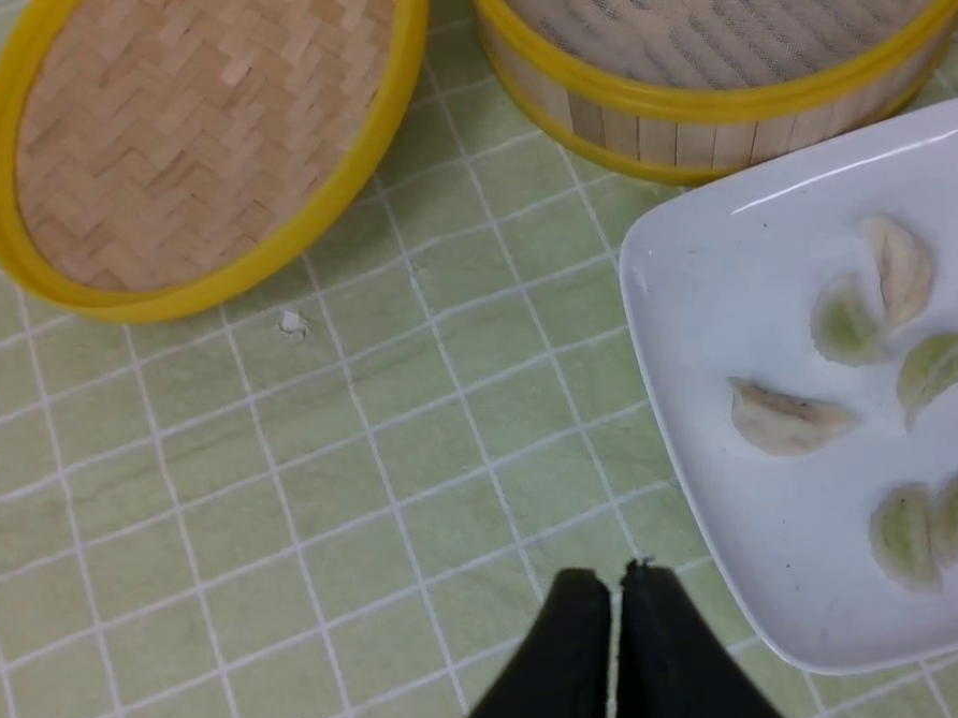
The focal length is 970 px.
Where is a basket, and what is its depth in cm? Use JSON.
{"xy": [638, 98], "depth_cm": 42.9}
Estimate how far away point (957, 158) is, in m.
0.472
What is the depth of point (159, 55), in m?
0.518
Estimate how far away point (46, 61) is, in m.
0.530
